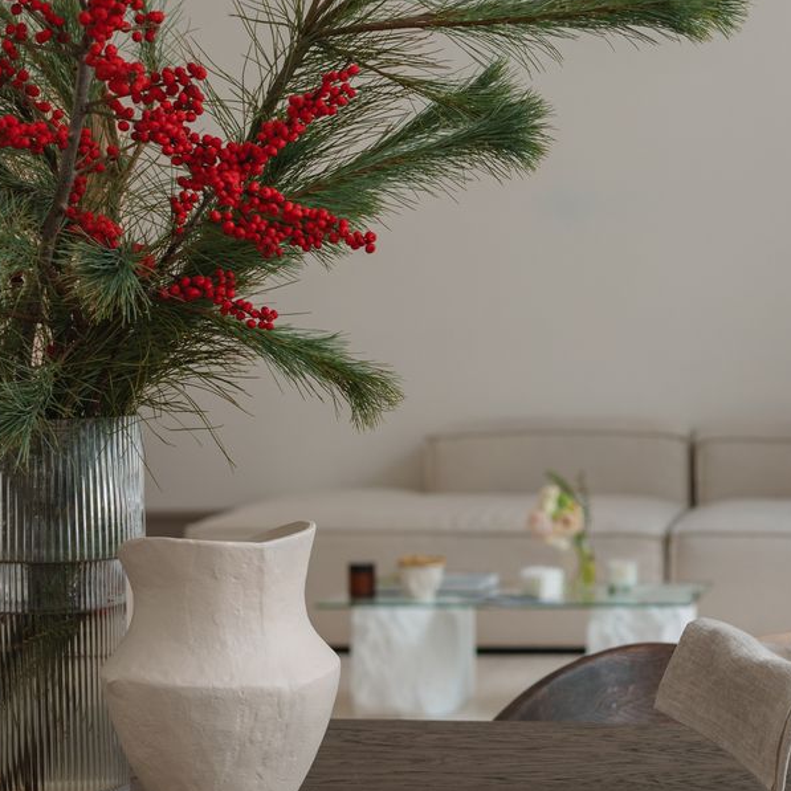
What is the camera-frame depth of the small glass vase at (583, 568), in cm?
437.5
